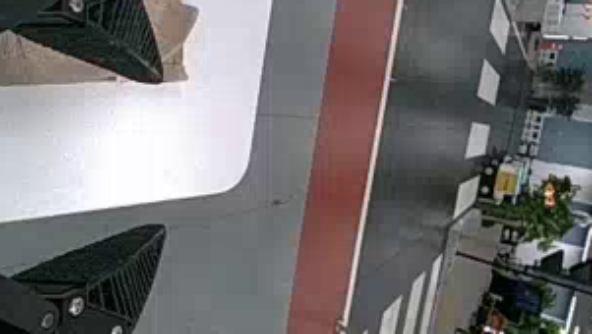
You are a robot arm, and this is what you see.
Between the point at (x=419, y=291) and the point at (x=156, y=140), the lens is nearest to the point at (x=156, y=140).
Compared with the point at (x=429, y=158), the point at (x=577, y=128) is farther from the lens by 8.12 metres.
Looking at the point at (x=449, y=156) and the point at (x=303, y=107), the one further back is the point at (x=449, y=156).
